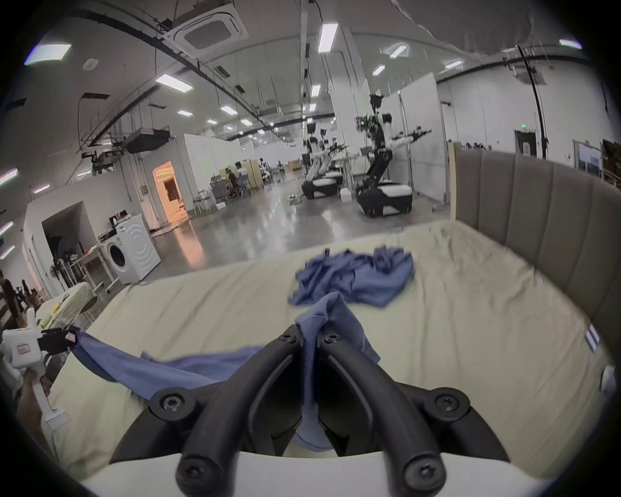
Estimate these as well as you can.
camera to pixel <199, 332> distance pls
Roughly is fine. Approx. 44 cm
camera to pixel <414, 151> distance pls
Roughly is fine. Approx. 242 cm
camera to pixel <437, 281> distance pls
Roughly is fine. Approx. 44 cm
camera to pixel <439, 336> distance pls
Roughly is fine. Approx. 30 cm
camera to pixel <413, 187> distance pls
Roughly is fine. Approx. 285 cm
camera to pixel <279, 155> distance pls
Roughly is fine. Approx. 629 cm
